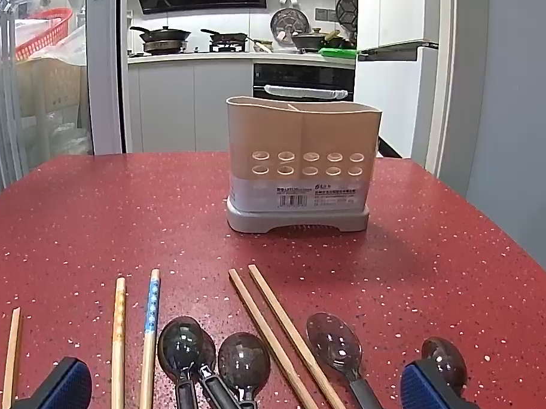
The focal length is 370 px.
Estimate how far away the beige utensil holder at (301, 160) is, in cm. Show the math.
Actual span: about 11.7 cm
Edges: (304, 102), (304, 223)
Span in the image = 223 - 102 = 121 px
Depth = focal length * actual span / span in the image = 370 * 11.7 / 121 = 35.8 cm
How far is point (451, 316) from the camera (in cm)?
21.7
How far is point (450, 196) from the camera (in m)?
0.442
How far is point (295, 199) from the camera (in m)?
0.365
